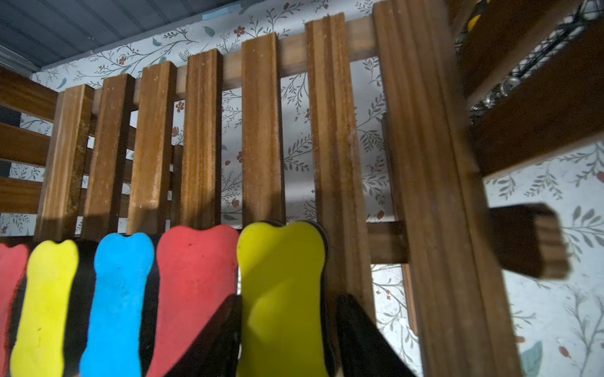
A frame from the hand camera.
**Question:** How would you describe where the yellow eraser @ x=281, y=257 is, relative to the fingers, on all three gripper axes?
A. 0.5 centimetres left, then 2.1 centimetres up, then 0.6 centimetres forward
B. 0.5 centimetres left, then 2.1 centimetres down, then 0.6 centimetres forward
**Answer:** A

